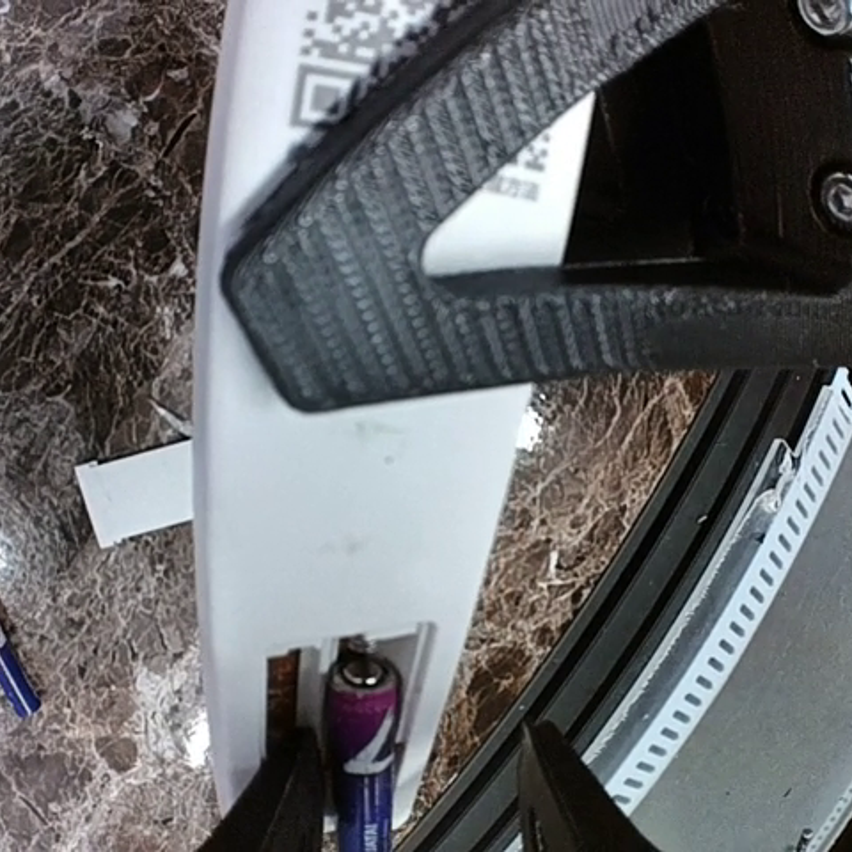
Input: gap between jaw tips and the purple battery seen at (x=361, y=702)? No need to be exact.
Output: 0.02 m
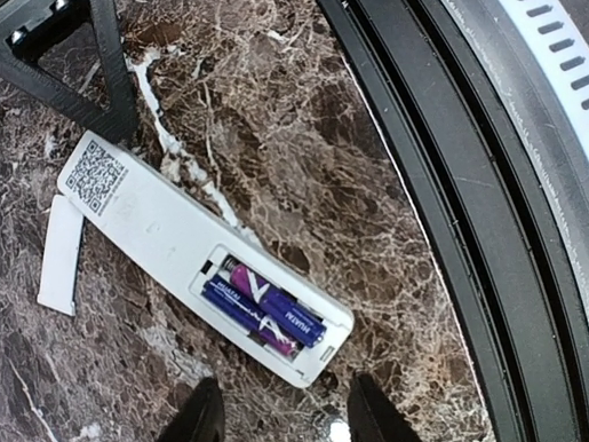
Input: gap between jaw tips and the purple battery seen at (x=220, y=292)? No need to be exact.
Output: 0.06 m
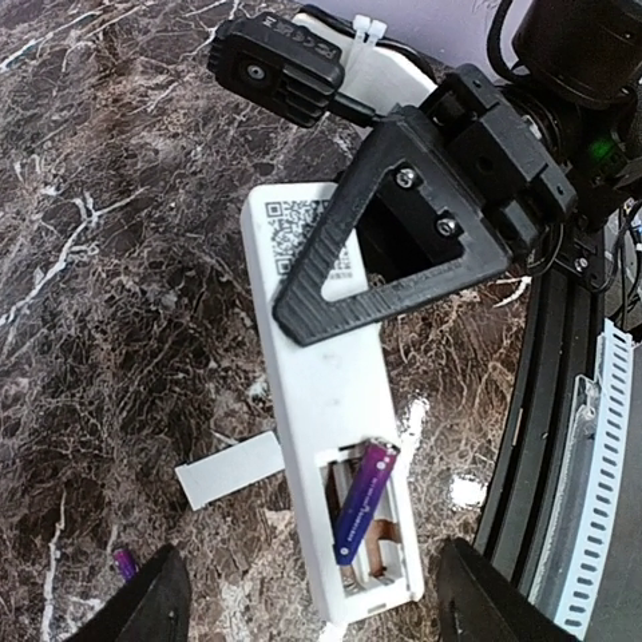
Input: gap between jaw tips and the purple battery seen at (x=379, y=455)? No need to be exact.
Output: 0.05 m
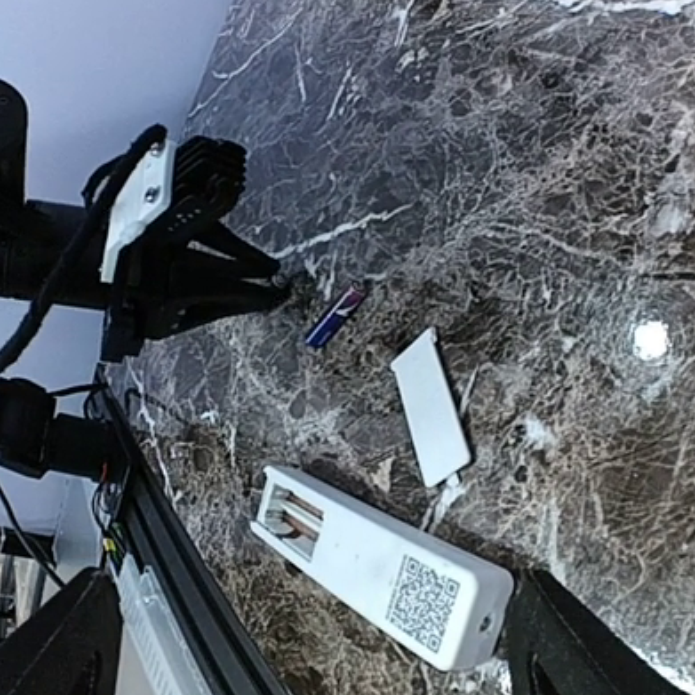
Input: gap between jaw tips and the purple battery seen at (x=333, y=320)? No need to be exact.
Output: 0.21 m
